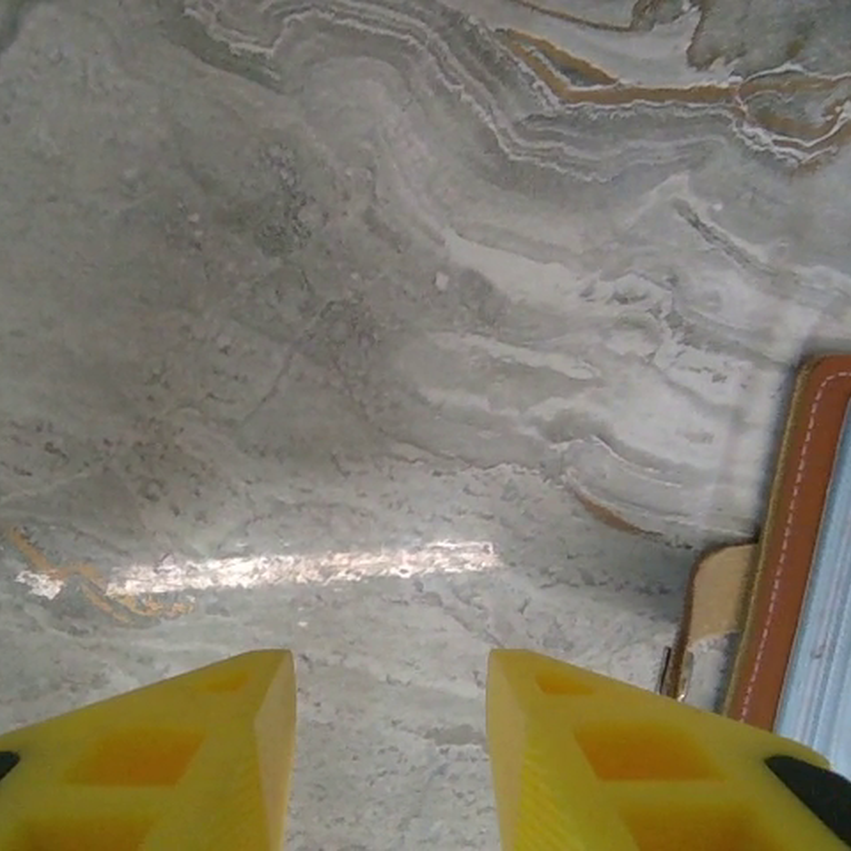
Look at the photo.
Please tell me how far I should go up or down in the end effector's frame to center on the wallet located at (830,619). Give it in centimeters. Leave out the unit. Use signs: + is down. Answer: 3.0
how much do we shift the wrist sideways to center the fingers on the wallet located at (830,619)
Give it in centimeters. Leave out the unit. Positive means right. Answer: 9.5
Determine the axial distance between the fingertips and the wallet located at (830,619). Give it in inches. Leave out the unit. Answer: 1.9
